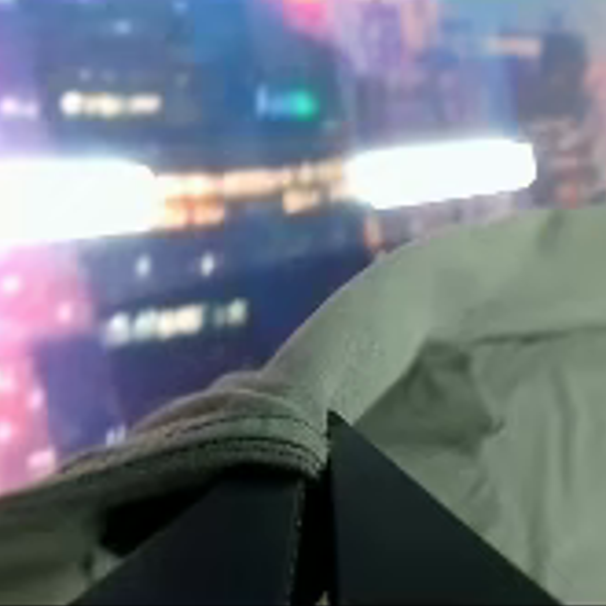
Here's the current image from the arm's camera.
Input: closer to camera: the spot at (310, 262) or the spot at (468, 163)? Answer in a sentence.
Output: The spot at (310, 262) and the spot at (468, 163) differ in depth, and the closer of them is the spot at (310, 262).
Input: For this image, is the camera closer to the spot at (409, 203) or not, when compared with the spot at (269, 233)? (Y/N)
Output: N.
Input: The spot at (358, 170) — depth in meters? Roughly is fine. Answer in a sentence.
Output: The distance from the camera to the spot at (358, 170) is 0.35 m.
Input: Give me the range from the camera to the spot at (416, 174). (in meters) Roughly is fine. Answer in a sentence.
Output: Measured from the camera, the spot at (416, 174) is 0.37 m away.
